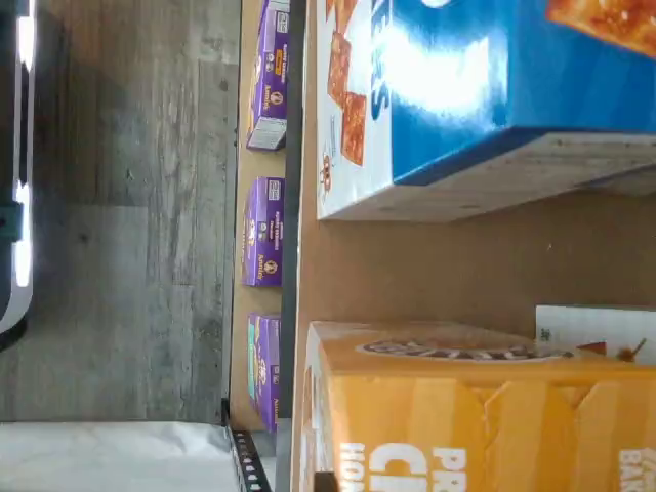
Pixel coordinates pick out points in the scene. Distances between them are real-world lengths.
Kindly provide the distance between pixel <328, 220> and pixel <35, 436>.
~0.788 m
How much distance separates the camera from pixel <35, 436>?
It's about 0.920 m away.
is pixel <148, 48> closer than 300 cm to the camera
Yes
